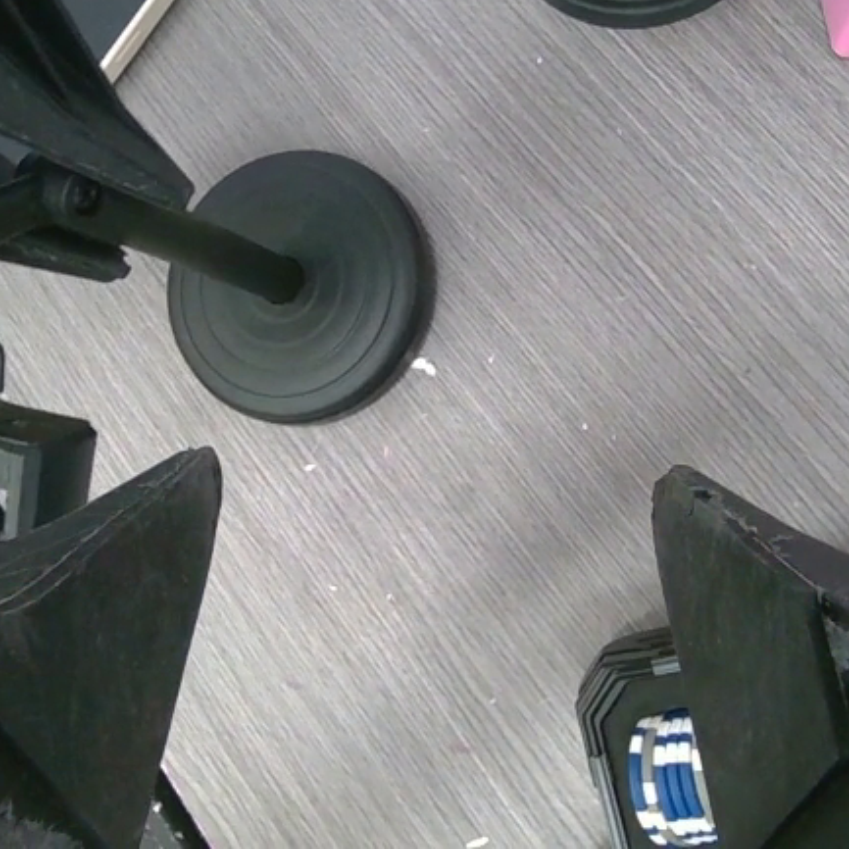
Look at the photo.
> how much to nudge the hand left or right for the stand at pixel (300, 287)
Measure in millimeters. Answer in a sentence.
Relative to the jaws, the side-to-side position of the stand at pixel (300, 287) is 56 mm to the left.
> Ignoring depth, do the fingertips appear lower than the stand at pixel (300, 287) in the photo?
Yes.
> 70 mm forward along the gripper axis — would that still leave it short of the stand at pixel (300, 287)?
Yes.
